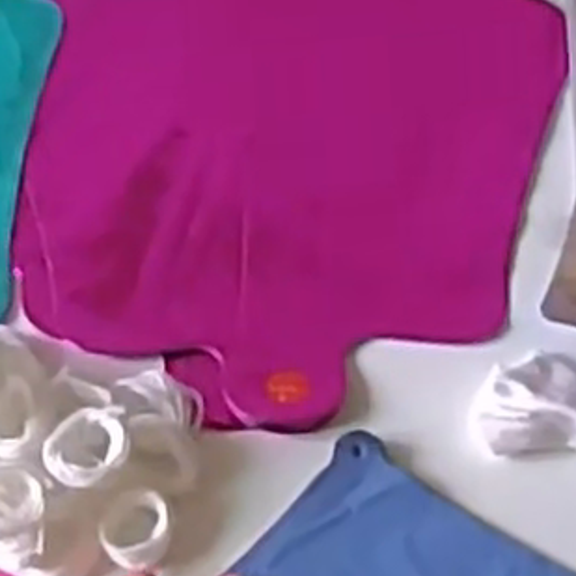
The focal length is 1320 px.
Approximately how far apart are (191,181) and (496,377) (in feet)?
0.477

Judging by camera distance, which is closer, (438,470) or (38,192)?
(438,470)

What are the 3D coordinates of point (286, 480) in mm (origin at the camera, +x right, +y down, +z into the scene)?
(-1, 66, 451)

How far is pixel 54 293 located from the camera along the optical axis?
49.2 cm

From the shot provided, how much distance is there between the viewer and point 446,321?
19.07 inches

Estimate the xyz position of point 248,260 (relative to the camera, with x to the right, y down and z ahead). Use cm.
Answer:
(-1.5, -1.0, 49.9)

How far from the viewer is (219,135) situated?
0.530 m

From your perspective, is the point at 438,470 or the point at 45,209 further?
the point at 45,209

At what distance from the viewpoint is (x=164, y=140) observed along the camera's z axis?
0.530 metres

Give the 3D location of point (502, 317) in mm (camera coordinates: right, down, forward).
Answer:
(79, 11, 484)

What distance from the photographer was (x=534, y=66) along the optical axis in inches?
21.58

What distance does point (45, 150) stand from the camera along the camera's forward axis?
1.735 ft

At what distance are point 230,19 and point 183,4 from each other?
2.1 cm

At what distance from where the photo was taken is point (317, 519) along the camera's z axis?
439 millimetres

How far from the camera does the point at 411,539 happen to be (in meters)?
0.437

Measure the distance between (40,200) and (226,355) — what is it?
0.102 meters

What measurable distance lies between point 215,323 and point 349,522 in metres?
0.092

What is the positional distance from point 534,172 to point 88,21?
19.6 cm

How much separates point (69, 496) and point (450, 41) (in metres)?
0.253

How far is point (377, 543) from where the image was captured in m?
0.436
